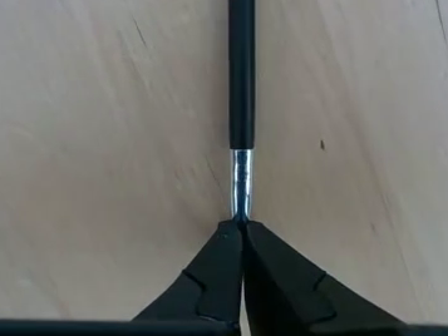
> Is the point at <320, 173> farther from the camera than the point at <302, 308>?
yep
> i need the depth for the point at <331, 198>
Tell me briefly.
Roughly 11.0 centimetres from the viewpoint.
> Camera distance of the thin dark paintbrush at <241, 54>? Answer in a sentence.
It's 9.8 centimetres away.
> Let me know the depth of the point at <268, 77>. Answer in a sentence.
The point at <268, 77> sits about 10.1 centimetres away.
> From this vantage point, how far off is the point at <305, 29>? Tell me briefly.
About 9.9 centimetres from the camera.
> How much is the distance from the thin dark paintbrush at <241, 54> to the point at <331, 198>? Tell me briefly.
Roughly 4.5 centimetres.
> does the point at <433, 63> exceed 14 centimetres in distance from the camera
nope
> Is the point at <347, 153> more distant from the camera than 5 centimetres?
yep
